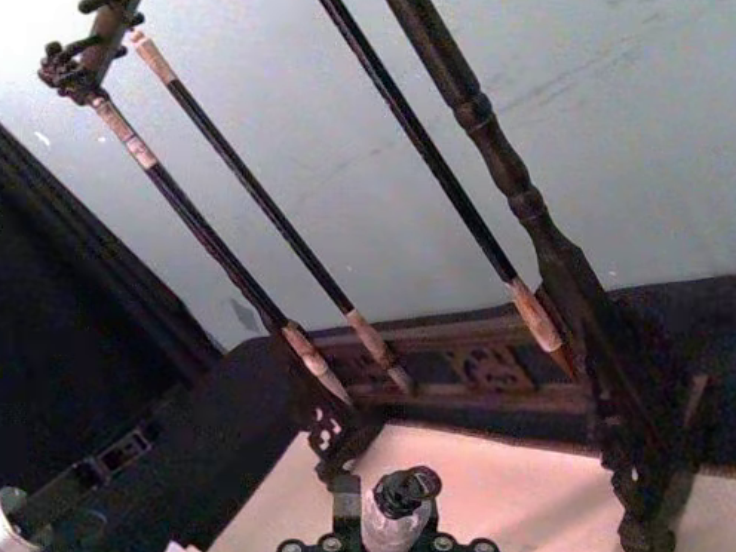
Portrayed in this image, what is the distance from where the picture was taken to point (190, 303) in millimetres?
1059

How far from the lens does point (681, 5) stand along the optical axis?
11.96 inches

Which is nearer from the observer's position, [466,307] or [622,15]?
[622,15]

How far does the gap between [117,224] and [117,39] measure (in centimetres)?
73.9

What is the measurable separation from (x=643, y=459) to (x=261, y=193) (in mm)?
227

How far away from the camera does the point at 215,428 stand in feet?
2.410

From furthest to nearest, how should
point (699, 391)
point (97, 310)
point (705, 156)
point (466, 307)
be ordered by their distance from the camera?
1. point (97, 310)
2. point (466, 307)
3. point (705, 156)
4. point (699, 391)

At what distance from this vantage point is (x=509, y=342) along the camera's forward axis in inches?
11.23

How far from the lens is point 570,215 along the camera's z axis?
43.0 cm

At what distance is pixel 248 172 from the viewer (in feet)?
1.032

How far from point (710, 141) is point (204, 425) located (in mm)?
665

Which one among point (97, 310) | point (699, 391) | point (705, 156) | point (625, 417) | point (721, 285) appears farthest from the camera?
point (97, 310)

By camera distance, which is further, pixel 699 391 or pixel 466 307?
pixel 466 307

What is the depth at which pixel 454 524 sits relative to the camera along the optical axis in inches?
13.67

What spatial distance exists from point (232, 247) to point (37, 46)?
34.6 cm

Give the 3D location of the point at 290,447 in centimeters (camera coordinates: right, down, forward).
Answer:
(-7.5, 16.6, 55.6)

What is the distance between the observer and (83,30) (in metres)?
0.656

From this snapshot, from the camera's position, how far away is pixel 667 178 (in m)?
0.367

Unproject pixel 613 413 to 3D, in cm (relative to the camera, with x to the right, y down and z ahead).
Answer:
(10.4, 5.8, 24.6)

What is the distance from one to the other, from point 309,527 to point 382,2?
383 mm

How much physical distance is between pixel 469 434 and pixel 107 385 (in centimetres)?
80.9

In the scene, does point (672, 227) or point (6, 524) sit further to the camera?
point (6, 524)

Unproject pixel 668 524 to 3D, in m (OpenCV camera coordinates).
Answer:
(0.138, 0.114, 0.264)
